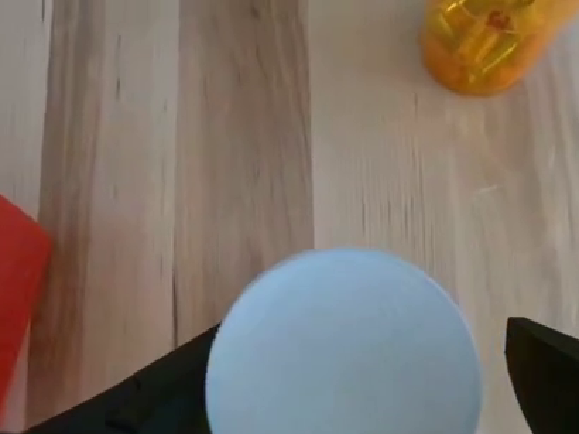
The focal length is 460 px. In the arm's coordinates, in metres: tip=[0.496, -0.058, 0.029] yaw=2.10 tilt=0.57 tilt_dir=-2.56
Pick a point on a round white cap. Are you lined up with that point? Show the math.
Round white cap: pixel (345, 378)
Spot straight below the gripper: (386, 332)
Offset right in the image ~ -0.009 m
Offset up in the image ~ -0.010 m
Image right, in the arm's axes = (cos(yaw), sin(yaw)) = (cos(2.10), sin(2.10)) = (-0.505, 0.863)
Image up, in the arm's axes = (-sin(yaw), cos(yaw)) = (-0.863, -0.505)
Move = offset right * image right + offset up * image up = -0.009 * (-0.505, 0.863) + (-0.010) * (-0.863, -0.505) = (0.013, -0.003) m
Target = tip + move = (0.496, -0.058) + (0.013, -0.003) = (0.509, -0.061) m
Length of the move = sqrt(0.013**2 + (-0.003)**2) = 0.013 m
Lined up (within 0.02 m)? 0.013 < 0.02, so yes
